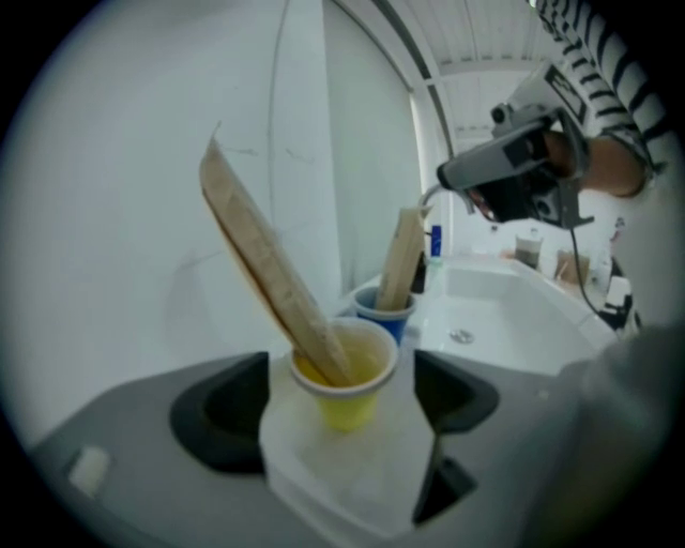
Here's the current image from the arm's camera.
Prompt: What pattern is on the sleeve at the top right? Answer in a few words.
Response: Black and white stripes

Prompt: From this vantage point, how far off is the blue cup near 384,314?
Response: 6.3 inches.

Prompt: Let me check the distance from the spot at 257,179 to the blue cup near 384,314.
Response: 7.2 inches.

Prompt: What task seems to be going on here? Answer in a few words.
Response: Handling cups holding wrapped items

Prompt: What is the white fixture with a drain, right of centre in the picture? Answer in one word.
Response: Sink

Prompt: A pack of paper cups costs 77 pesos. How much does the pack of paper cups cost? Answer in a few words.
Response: 77 pesos

